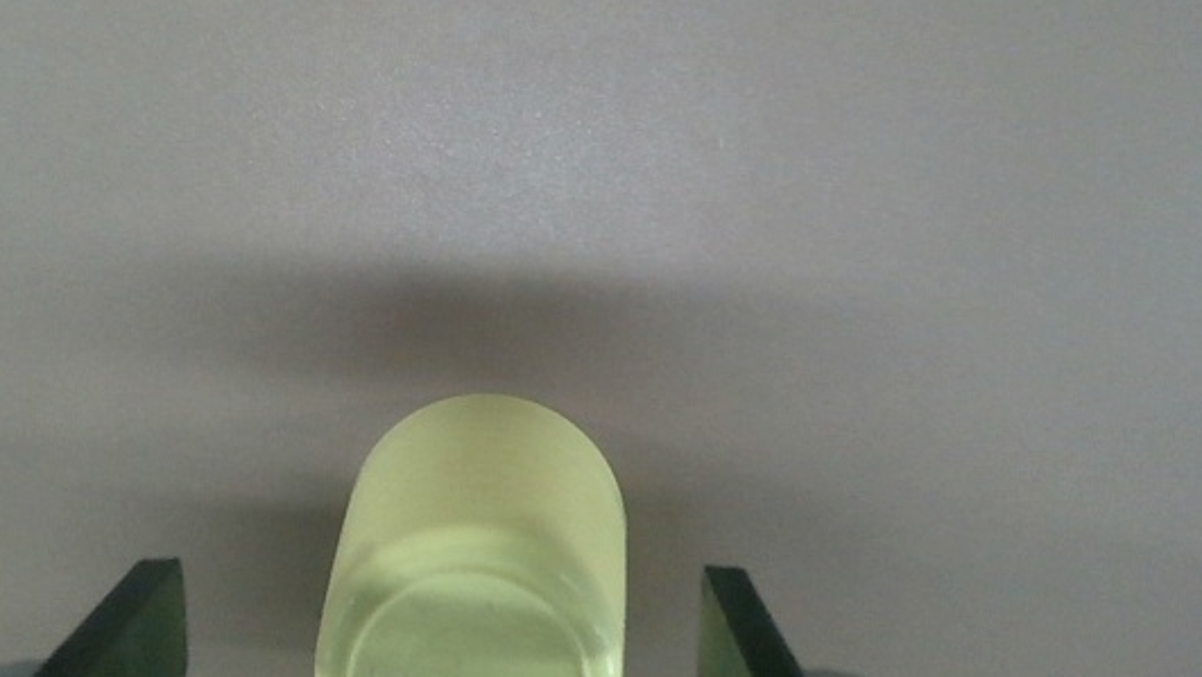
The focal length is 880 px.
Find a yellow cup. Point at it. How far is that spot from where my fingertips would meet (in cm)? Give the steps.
Where the fingertips would meet: pixel (450, 587), depth ≈ 16.4 cm
Yellow cup: pixel (469, 644), depth ≈ 15.7 cm
Ahead = object depth - fingertip depth = 15.7 - 16.4 = -0.7 cm
Right of the fingertips ≈ 0.4 cm
Down from the fingertips ≈ 0.8 cm
Straight-line distance = sqrt(ahead^2 + right^2 + down^2) = sqrt((-0.7)^2 + 0.4^2 + 0.8^2) = 1.1 cm
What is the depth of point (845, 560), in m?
0.238
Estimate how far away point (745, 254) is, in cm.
23.5
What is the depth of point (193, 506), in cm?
24.0
